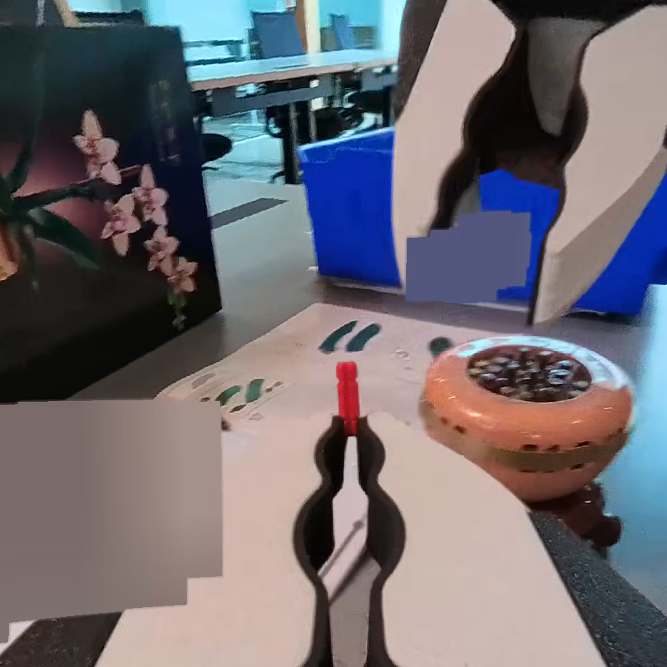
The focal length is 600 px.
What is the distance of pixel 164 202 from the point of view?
433 millimetres

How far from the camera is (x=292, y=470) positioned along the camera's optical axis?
103mm

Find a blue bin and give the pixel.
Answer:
[637,241]

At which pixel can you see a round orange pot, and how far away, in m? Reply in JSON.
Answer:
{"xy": [525, 417], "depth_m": 0.201}

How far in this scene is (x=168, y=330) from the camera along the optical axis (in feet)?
1.484

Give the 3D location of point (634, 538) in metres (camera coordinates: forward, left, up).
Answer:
(0.240, -0.130, -0.090)

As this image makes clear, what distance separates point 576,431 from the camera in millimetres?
197

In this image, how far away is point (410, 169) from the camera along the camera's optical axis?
0.650 feet

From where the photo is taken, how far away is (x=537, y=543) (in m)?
0.083

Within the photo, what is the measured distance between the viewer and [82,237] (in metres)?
0.378

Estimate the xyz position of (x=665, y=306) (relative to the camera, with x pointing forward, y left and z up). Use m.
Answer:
(0.482, -0.265, 0.014)

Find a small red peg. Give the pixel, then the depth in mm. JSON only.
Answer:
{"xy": [346, 393], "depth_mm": 127}

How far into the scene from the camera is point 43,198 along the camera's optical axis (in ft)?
1.157
